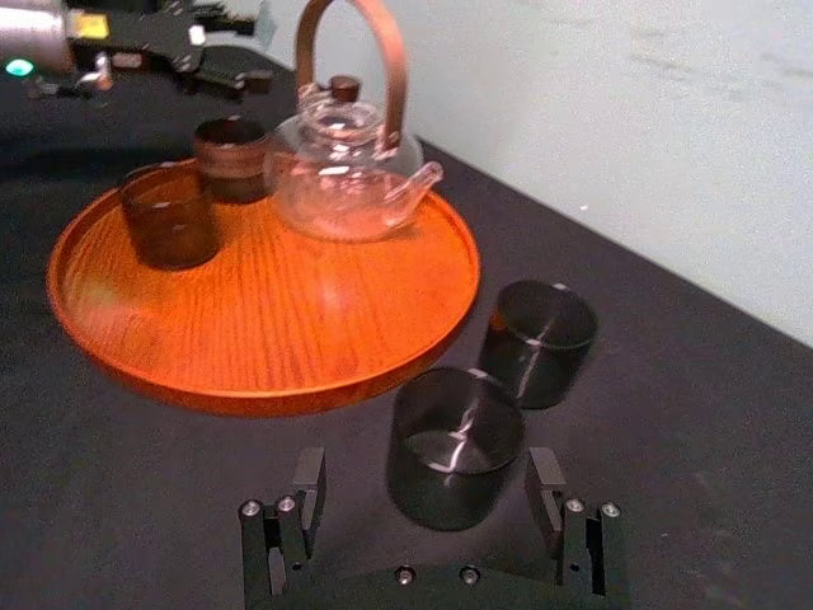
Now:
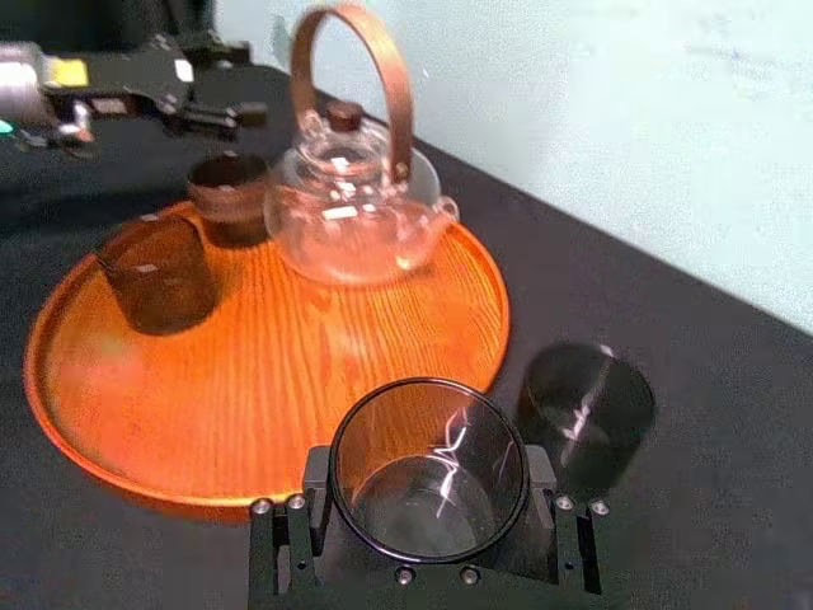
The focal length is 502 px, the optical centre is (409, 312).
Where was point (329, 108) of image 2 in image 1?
[332, 80]
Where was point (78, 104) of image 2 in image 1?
[99, 54]
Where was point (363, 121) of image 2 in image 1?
[359, 95]
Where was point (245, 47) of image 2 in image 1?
[251, 20]
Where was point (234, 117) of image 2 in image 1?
[244, 79]
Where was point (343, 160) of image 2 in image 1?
[341, 126]
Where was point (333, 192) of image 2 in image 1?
[330, 153]
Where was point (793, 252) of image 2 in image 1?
[707, 229]
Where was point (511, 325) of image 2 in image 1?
[479, 278]
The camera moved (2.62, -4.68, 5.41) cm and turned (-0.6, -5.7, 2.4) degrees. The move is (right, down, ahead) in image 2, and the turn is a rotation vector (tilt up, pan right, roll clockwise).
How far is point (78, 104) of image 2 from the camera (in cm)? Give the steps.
In image 1: (99, 54)
Lens distortion: small
With the camera's turn undone = (99, 54) rotated by (0.6, 5.7, -2.4) degrees = (153, 73)
Parallax in x = 153 - 78 = 75 px
Pixels from centre = 153 - 409 = -256 px
Depth = (focal length * move right - pixels from centre * move ahead) / parallax = (502 * 2.62 - (-256) * 5.41) / 75 = (1315.24 - (-1384.96)) / 75 = 2700.2 / 75 = 36.0 cm
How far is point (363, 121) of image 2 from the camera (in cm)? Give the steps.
In image 1: (359, 95)
Lens distortion: small
With the camera's turn undone = (359, 95) rotated by (0.6, 5.7, -2.4) degrees = (400, 91)
Parallax in x = 400 - 363 = 37 px
Pixels from centre = 400 - 409 = -9 px
Depth = (focal length * move right - pixels from centre * move ahead) / parallax = (502 * 2.62 - (-9) * 5.41) / 37 = (1315.24 - (-48.69)) / 37 = 1363.93 / 37 = 36.9 cm
